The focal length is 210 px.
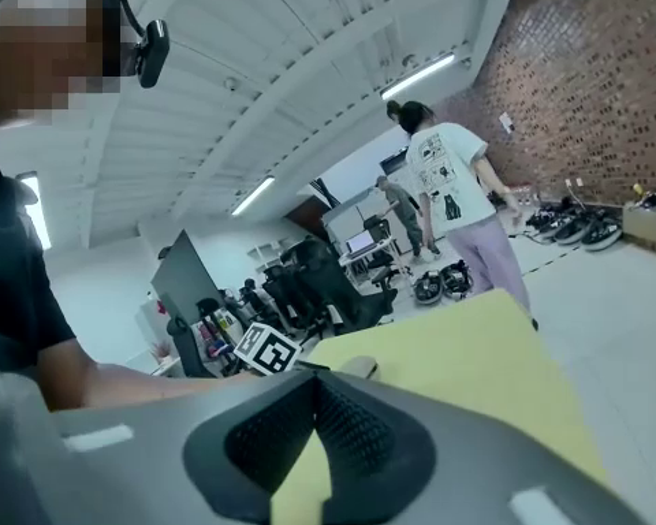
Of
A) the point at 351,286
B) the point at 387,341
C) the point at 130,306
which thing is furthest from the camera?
the point at 130,306

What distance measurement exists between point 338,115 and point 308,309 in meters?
3.203

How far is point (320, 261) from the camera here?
4.509ft

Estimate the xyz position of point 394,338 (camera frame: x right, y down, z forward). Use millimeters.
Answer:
(182, 206, 528)

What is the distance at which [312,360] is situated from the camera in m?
0.629

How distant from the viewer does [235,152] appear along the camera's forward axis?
2.709 m

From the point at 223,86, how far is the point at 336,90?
64.71 inches

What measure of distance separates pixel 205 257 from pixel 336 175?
4290 millimetres

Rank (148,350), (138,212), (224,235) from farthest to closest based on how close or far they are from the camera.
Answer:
(224,235) → (138,212) → (148,350)

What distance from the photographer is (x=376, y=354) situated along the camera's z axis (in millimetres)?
494

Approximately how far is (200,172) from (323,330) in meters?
2.833

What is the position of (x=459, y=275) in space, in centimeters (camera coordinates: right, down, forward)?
(138.9, 13.1, 196.7)

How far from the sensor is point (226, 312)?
111.33 inches

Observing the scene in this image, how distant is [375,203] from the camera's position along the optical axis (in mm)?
4776

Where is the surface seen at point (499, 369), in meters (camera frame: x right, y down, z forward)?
(0.278, 0.171, 0.255)

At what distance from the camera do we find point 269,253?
14.961 ft

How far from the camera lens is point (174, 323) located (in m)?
1.516

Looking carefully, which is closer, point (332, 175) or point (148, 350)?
point (148, 350)

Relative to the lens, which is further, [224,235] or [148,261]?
[224,235]

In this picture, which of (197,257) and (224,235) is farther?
(224,235)

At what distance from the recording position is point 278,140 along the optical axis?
9.884 feet

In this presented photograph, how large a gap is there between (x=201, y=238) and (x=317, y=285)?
3.109 m

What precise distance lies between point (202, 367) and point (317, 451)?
1.711 metres
